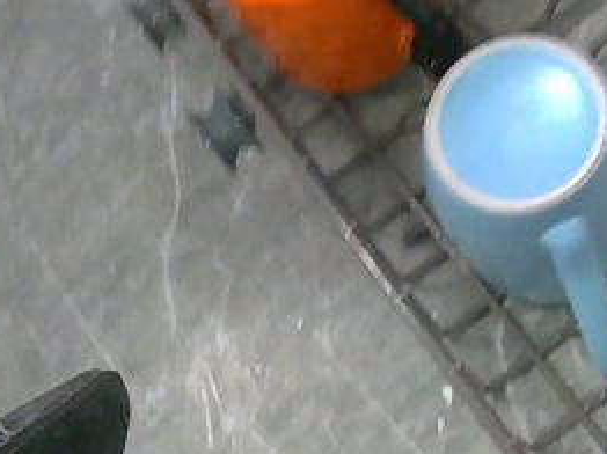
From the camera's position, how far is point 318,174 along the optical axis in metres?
0.388

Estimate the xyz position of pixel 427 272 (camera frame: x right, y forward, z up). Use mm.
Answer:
(53, 386, -19)

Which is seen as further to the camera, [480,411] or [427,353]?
[427,353]

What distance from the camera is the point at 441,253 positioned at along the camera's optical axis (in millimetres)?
385

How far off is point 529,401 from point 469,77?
0.145m

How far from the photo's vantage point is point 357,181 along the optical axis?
16.02 inches

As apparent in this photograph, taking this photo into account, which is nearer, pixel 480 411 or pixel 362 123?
pixel 480 411

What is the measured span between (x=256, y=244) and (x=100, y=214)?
0.080 m

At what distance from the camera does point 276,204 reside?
41.5 cm

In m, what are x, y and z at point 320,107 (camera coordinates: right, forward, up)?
(0.009, 0.420, 0.054)

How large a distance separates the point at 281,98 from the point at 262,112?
97mm

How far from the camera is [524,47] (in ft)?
0.925

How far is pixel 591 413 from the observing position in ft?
1.157

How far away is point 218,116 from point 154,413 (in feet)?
0.478

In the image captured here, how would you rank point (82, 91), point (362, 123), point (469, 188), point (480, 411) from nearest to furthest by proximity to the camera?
point (469, 188) → point (480, 411) → point (362, 123) → point (82, 91)

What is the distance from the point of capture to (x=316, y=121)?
1.372 ft

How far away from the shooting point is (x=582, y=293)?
28.7 cm

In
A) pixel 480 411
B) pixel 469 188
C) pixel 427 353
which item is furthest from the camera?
pixel 427 353

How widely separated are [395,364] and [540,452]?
2.77 inches

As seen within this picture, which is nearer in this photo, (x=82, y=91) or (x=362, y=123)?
(x=362, y=123)

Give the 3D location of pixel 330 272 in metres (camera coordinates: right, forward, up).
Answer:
(0.012, 0.400, -0.020)

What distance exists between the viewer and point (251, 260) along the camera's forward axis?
0.412 meters

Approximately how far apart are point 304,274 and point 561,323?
113 mm
